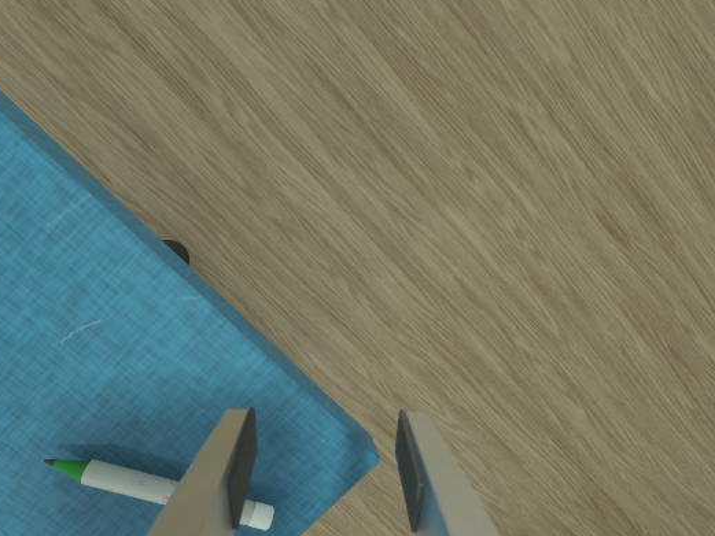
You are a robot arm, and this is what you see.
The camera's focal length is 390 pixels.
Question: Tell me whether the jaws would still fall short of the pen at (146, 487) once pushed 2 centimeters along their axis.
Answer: Yes

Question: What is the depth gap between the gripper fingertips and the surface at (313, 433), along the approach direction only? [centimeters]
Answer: Approximately 5.6 centimeters

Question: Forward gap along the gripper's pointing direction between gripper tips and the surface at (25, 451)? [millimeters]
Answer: Approximately 45 millimeters

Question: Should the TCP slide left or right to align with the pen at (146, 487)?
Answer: Left

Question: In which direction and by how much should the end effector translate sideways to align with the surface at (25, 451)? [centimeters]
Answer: Left: 13.3 centimeters

